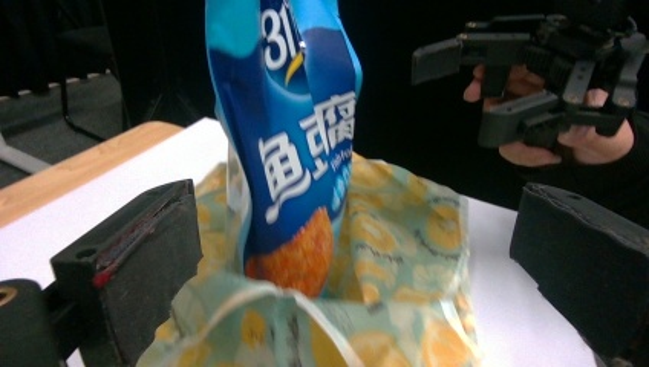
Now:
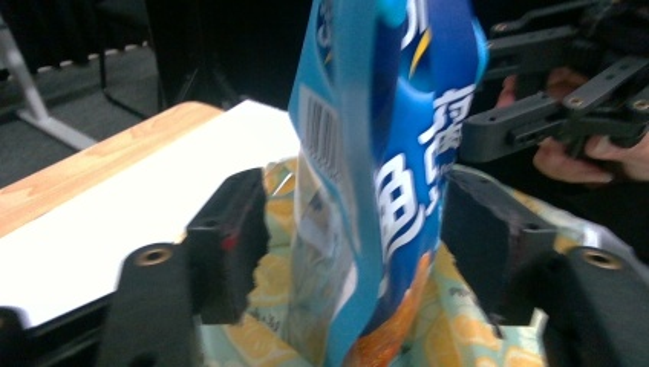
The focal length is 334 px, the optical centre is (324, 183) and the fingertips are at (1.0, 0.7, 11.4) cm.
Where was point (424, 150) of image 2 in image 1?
[306, 132]
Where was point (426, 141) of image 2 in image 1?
[306, 126]
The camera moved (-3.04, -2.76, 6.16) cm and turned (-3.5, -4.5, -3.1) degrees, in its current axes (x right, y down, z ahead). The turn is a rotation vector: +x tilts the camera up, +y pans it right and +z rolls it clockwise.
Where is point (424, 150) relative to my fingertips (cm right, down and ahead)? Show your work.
Match in image 1: (306, 132)
Lens distortion: small
With the camera's turn undone = (306, 132) rotated by (3.5, 4.5, 3.1) degrees = (336, 111)
Parallax in x = 336 - 424 = -88 px
Pixels from centre = 336 - 324 = 12 px
Depth = (focal length * move right - pixels from centre * move ahead) / parallax = (334 * (-3.04) - 12 * 6.16) / (-88) = (-1015.36 - 73.92) / (-88) = -1089.28 / (-88) = 12.4 cm
Right of the camera = (x - centre x) * depth / focal length = (424 - 324) * 12.4 / 334 = 3.7 cm
Down from the camera = (y - centre y) * depth / focal length = (150 - 183) * 12.4 / 334 = -1.2 cm
From the fingertips = (right, down, depth) - fingertips = (3.7, -1.2, 12.4) - (1.0, 0.7, 11.4) = (2.7, -1.9, 1.0) cm
Would closing now pinch that exact spot? no
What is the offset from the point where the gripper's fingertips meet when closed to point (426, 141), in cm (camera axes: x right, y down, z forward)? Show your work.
Match in image 1: (306, 126)
Lens distortion: small
With the camera's turn undone = (306, 126) rotated by (3.5, 4.5, 3.1) degrees = (336, 105)
Parallax in x = 336 - 426 = -90 px
Pixels from centre = 336 - 324 = 12 px
Depth = (focal length * move right - pixels from centre * move ahead) / parallax = (334 * (-3.04) - 12 * 6.16) / (-90) = (-1015.36 - 73.92) / (-90) = -1089.28 / (-90) = 12.1 cm
Right of the camera = (x - centre x) * depth / focal length = (426 - 324) * 12.1 / 334 = 3.7 cm
Down from the camera = (y - centre y) * depth / focal length = (141 - 183) * 12.1 / 334 = -1.5 cm
From the fingertips = (right, down, depth) - fingertips = (3.7, -1.5, 12.1) - (1.0, 0.7, 11.4) = (2.7, -2.2, 0.7) cm
Would closing now pinch that exact spot? no
